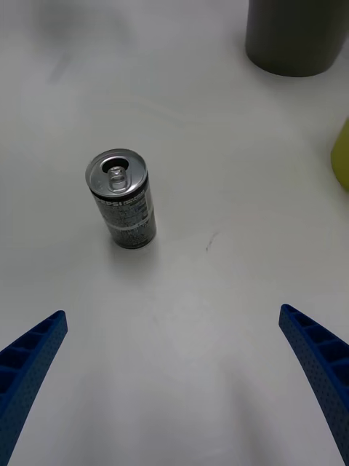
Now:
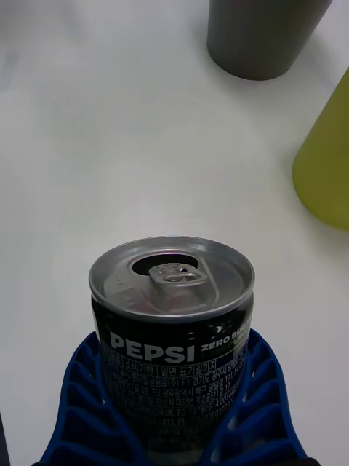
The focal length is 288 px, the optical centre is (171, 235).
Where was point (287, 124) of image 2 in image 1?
[327, 116]
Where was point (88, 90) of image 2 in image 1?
[130, 83]
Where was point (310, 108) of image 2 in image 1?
out of view
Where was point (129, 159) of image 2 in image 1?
[161, 139]
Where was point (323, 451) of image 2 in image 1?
out of view
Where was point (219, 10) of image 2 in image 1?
[258, 9]
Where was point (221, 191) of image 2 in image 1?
[252, 172]
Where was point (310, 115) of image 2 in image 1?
out of view
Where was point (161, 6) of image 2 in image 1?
[205, 21]
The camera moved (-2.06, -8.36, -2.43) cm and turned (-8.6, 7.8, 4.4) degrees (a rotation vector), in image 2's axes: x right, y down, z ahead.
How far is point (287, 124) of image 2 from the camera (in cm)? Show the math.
In image 1: (327, 116)
Lens distortion: small
Without the rotation = (327, 116) rotated by (8.6, -7.8, -4.4) degrees = (278, 60)
Shift in y = 60 - 124 = -64 px
Pixels from centre = 60 - 235 = -175 px
Depth = (focal length * move down - pixels from centre * move ahead) / shift = (288 * (-8.36) - (-175) * (-2.43)) / (-64) = (-2407.68 - 425.25) / (-64) = -2832.93 / (-64) = 44.3 cm
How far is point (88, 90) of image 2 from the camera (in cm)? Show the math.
In image 1: (130, 83)
Lens distortion: small
Without the rotation = (130, 83) rotated by (8.6, -7.8, -4.4) degrees = (67, 22)
Shift in y = 22 - 90 = -68 px
Pixels from centre = 22 - 235 = -213 px
Depth = (focal length * move down - pixels from centre * move ahead) / shift = (288 * (-8.36) - (-213) * (-2.43)) / (-68) = (-2407.68 - 517.59) / (-68) = -2925.27 / (-68) = 43.0 cm
